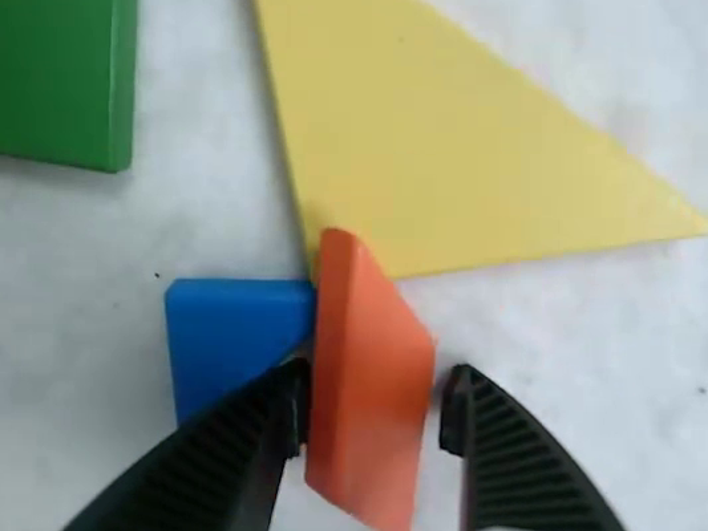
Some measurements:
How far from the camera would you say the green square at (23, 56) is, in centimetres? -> About 10.0 cm.
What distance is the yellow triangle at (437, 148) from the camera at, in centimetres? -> About 10.2 cm.
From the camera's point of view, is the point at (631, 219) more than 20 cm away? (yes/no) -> No.
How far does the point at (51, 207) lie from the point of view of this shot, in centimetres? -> The depth is 10.9 cm.
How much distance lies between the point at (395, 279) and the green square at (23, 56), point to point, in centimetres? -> Around 7.4 cm, point to point.
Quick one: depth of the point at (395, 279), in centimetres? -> It's 11.1 cm away.
